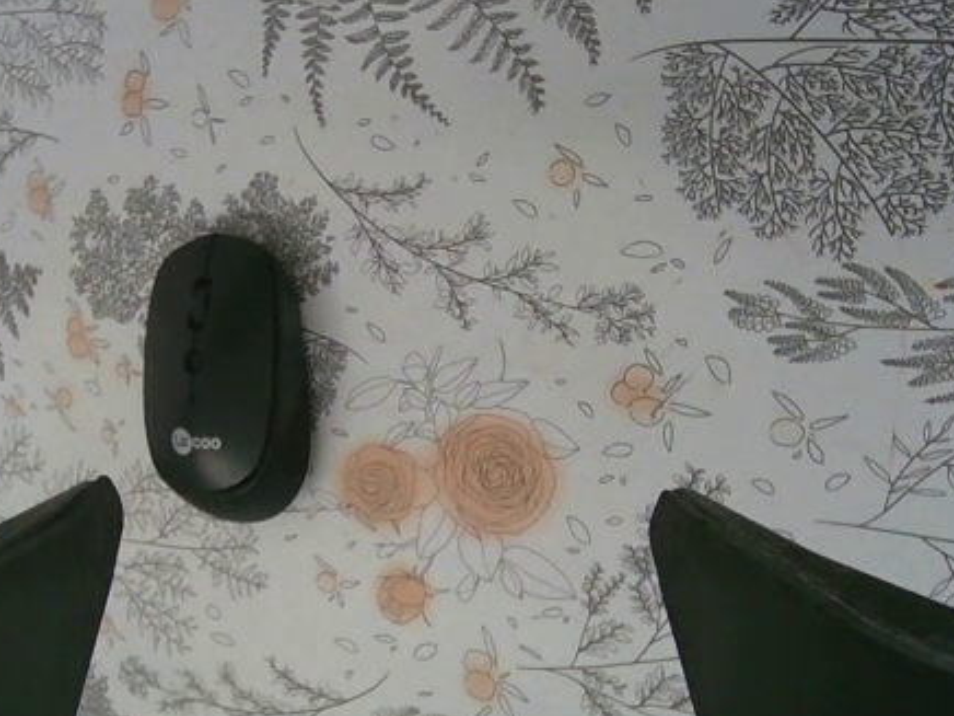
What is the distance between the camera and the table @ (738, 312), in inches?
about 9.0 inches
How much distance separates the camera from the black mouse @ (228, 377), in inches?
about 10.9 inches
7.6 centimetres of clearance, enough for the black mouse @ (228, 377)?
yes
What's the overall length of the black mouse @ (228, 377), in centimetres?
about 9.5 centimetres
